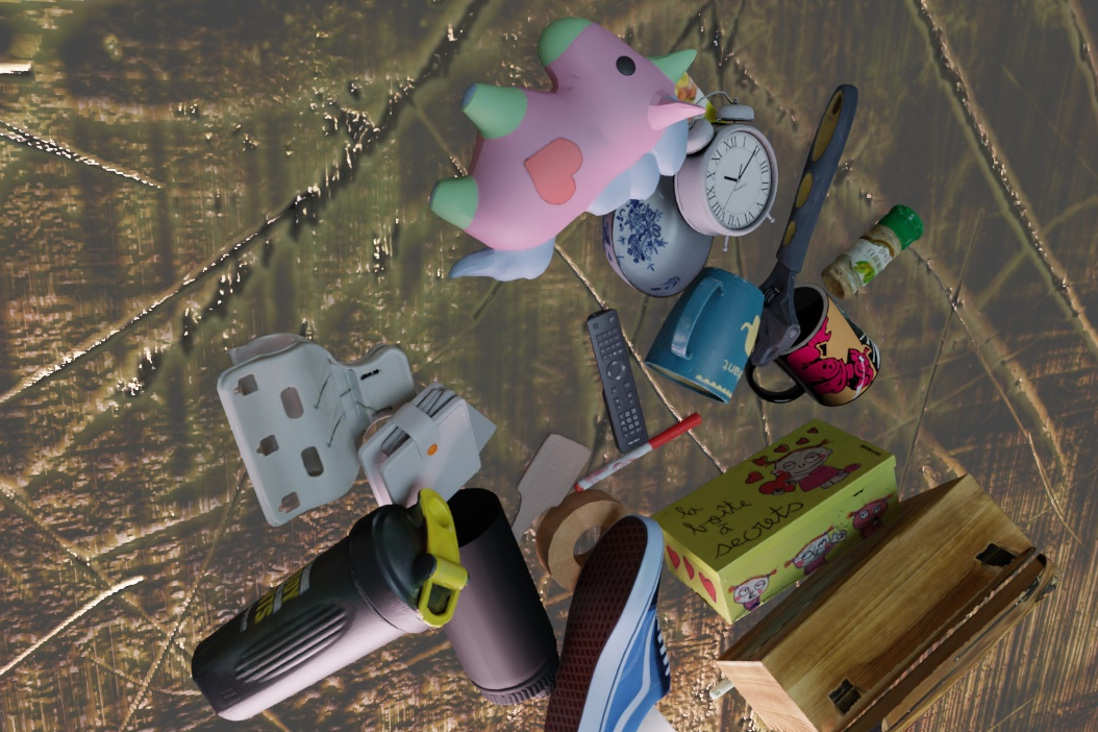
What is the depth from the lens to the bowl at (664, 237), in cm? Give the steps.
Opposite edges: (628, 200), (686, 287)
True size parallel to the image plane ≈ 8.9 cm
Apparent size = sqrt((686 - 628)^2 + (287 - 200)^2) = 105 px
Focal length ≈ 960 px
Distance from the camera = focal length * true size / apparent size = 960 * 8.9 / 105 = 81.4 cm
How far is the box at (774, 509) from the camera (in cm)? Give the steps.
Opposite edges: (679, 580), (885, 451)
True size parallel to the image plane ≈ 24.0 cm
Apparent size = sqrt((885 - 679)^2 + (580 - 451)^2) = 243 px
Distance from the camera = focal length * true size / apparent size = 960 * 24.0 / 243 = 94.8 cm
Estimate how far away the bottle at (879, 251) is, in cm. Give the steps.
Opposite edges: (829, 291), (917, 213)
True size parallel to the image plane ≈ 11.7 cm
Apparent size = sqrt((917 - 829)^2 + (291 - 213)^2) = 118 px
Distance from the camera = focal length * true size / apparent size = 960 * 11.7 / 118 = 95.2 cm
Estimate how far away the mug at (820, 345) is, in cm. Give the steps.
Opposite edges: (828, 294), (762, 399)
True size parallel to the image plane ≈ 12.1 cm
Apparent size = sqrt((828 - 762)^2 + (399 - 294)^2) = 124 px
Distance from the camera = focal length * true size / apparent size = 960 * 12.1 / 124 = 93.7 cm
